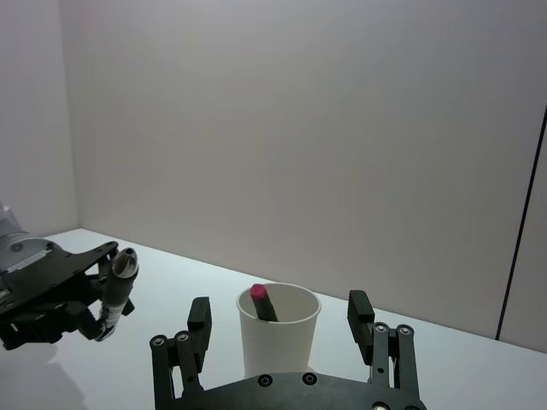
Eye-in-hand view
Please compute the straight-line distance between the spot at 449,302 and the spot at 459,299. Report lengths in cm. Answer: 1.5 centimeters
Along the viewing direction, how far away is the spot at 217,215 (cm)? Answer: 69.0 centimeters
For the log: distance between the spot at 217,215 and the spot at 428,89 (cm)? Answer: 43.8 centimeters
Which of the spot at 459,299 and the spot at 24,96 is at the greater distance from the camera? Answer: the spot at 24,96
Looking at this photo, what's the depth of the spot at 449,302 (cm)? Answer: 51.4 centimeters
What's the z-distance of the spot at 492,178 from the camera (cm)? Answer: 45.1 centimeters
